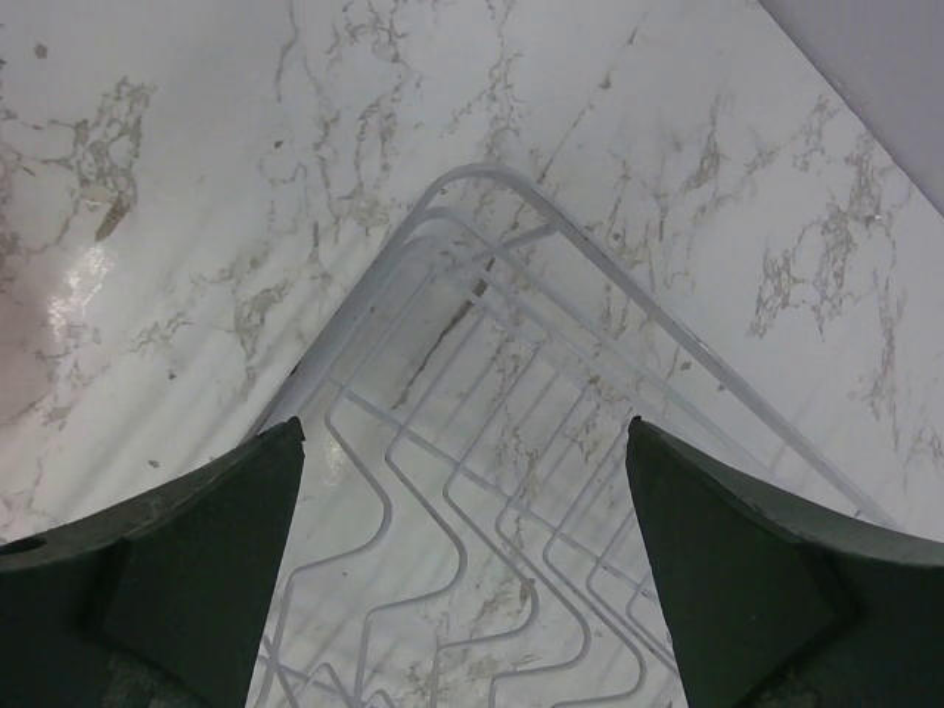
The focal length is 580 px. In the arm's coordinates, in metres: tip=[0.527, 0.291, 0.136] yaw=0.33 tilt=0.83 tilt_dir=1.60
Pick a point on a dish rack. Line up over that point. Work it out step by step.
Dish rack: pixel (466, 568)
Where the gripper would land: (384, 382)
Error right in the image: about 0.040 m
Error up in the image: about -0.094 m
Image right, in the arm's axes = (cos(yaw), sin(yaw)) = (cos(0.33), sin(0.33)) = (0.946, 0.324)
Image up, in the arm's axes = (-sin(yaw), cos(yaw)) = (-0.324, 0.946)
Move = error right * image right + error up * image up = 0.040 * (0.946, 0.324) + (-0.094) * (-0.324, 0.946) = (0.068, -0.076) m
Goal = tip + move = (0.527, 0.291) + (0.068, -0.076) = (0.595, 0.215) m
Length of the move = sqrt(0.068^2 + (-0.076)^2) = 0.102 m
Lined up before the move (within 0.02 m)? 0.102 >= 0.02, so no
